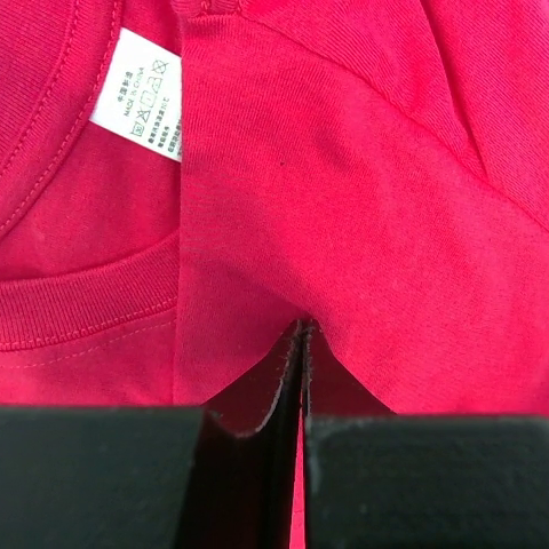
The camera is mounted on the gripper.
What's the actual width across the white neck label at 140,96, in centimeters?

approx. 1.9 centimeters

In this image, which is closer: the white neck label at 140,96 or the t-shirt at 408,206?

the white neck label

